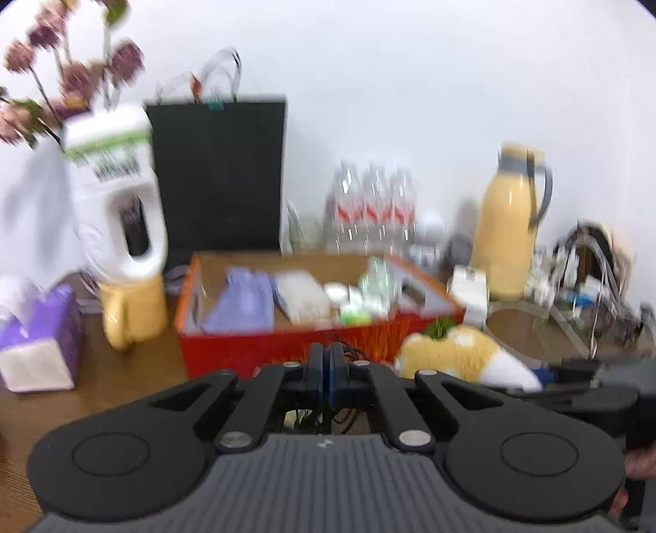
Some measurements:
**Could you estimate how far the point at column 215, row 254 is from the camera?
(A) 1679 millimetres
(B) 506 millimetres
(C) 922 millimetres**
(B)

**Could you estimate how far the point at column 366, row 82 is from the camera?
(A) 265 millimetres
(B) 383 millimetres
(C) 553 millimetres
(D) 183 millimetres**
(C)

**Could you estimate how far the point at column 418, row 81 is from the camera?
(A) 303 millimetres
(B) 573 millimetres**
(B)

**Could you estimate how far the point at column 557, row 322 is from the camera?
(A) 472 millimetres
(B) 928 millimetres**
(A)

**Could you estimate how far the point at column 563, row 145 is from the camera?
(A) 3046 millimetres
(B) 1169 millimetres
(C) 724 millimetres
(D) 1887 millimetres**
(C)

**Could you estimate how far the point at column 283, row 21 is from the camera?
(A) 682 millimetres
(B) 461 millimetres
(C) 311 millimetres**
(B)

